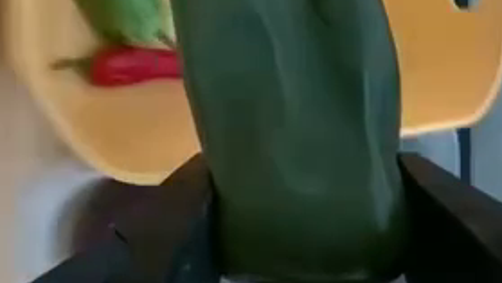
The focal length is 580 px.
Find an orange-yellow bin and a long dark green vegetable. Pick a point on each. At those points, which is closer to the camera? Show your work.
Orange-yellow bin: at (461, 24), depth ~ 26.7 cm
Long dark green vegetable: at (272, 24), depth ~ 8.4 cm
Compare the depths: 8.4 < 26.7
Closer to the camera: long dark green vegetable
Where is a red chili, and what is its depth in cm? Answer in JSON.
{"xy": [137, 67], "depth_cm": 22.2}
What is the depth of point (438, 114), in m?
0.239
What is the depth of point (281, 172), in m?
0.086
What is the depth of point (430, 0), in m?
0.278
